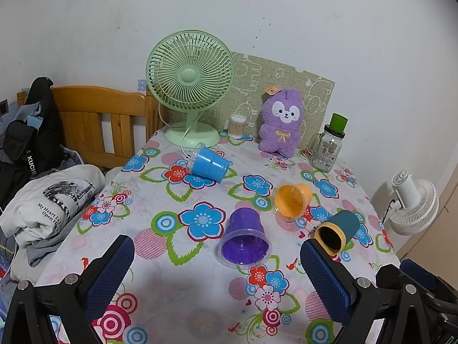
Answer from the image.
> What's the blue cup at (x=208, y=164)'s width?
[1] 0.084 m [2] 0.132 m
[1]
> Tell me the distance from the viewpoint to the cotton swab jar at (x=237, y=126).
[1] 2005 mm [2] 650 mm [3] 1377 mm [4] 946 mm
[2]
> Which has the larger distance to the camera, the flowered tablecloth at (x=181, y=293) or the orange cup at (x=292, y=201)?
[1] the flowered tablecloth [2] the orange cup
[2]
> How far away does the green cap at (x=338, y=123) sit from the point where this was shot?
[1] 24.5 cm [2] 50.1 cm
[2]
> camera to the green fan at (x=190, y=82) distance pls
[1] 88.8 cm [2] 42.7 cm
[2]
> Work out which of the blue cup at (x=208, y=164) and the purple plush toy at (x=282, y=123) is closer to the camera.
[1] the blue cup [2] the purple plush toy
[1]
